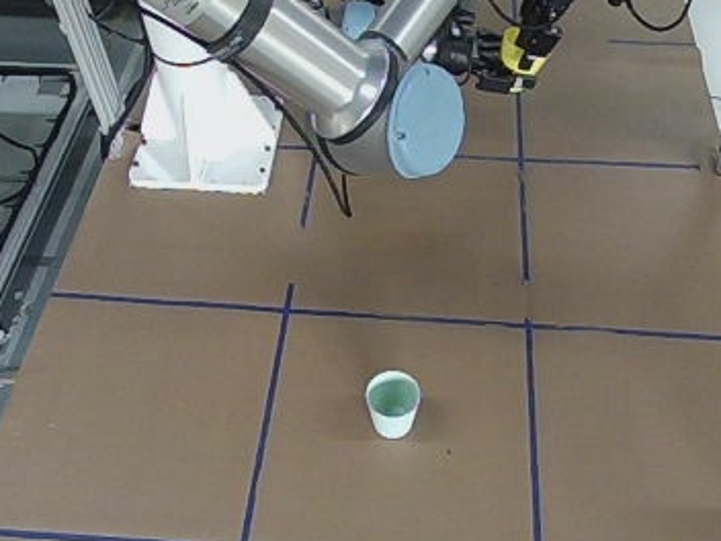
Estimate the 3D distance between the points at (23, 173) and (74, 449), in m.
1.69
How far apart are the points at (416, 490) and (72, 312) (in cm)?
64.4
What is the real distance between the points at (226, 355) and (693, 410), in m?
0.73
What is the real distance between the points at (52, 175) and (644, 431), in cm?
214.6
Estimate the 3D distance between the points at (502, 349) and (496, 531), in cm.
30.5
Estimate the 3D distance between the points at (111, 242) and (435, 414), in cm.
65.9
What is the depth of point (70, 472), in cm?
108.8
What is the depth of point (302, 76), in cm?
73.9
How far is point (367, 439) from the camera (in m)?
1.12
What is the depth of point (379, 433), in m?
1.11
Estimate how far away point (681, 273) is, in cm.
130.3
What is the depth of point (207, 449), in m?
1.11
